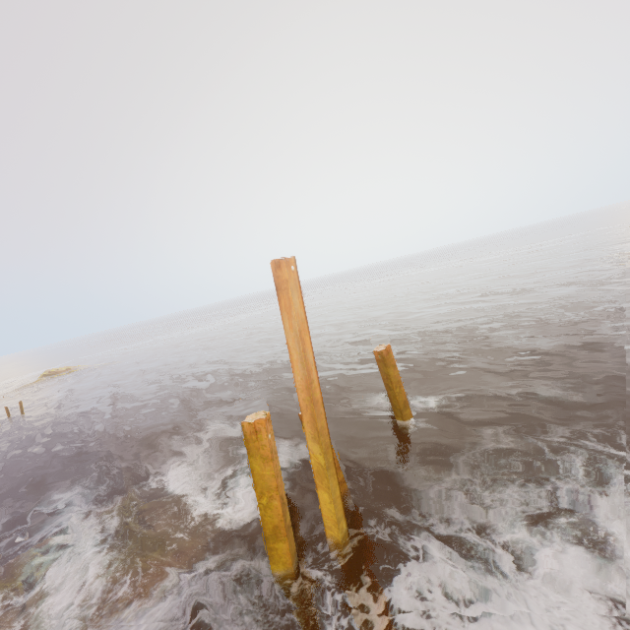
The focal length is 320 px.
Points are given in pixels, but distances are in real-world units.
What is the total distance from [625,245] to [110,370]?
6878cm

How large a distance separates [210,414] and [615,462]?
1546 cm

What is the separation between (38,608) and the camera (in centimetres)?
624

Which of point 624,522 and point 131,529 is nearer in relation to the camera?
point 624,522

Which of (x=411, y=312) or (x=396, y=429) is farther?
(x=411, y=312)

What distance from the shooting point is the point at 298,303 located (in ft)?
16.9

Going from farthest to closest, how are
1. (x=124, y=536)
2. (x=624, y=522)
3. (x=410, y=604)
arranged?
(x=124, y=536) > (x=624, y=522) > (x=410, y=604)

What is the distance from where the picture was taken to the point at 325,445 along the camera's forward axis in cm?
540

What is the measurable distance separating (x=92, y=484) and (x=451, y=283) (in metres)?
45.3

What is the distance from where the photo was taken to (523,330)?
17.4m

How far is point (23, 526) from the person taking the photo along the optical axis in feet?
34.1

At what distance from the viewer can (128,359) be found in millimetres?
49938

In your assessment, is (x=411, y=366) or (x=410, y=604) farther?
(x=411, y=366)

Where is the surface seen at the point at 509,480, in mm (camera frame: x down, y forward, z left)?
(3834, 7281, -4494)

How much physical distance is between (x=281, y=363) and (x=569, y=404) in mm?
17182

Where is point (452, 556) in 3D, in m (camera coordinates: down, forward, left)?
(4.49, 5.85, -2.55)

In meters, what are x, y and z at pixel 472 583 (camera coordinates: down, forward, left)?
(4.53, 5.32, -2.67)

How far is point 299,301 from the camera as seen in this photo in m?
5.16

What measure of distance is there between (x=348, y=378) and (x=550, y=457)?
32.2ft

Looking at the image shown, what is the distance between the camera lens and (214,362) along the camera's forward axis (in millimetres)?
30109

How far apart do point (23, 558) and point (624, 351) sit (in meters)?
20.0

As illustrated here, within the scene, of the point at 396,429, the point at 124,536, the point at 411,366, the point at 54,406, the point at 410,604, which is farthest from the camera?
the point at 54,406

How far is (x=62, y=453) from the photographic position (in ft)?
53.0
